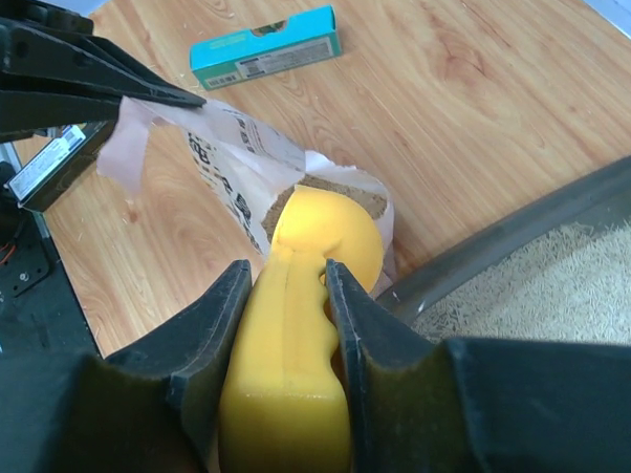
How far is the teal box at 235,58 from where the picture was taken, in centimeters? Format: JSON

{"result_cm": 55.2}

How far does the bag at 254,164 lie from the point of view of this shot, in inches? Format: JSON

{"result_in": 10.7}

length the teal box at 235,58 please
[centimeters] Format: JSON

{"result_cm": 18.3}

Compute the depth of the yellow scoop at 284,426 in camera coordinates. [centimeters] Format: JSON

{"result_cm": 7.8}

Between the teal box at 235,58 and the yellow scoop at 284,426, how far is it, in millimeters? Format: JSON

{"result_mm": 532}

